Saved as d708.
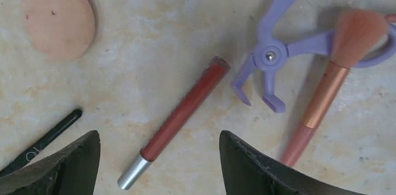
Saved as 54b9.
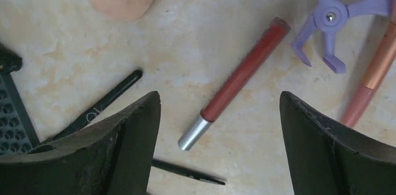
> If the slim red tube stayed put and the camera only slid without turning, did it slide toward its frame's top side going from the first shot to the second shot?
no
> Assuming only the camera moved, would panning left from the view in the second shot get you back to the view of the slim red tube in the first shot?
no
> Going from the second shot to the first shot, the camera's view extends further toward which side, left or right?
right
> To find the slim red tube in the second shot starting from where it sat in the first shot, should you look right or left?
right
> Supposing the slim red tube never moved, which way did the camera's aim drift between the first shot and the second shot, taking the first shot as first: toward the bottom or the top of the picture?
the bottom
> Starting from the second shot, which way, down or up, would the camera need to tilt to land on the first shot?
up
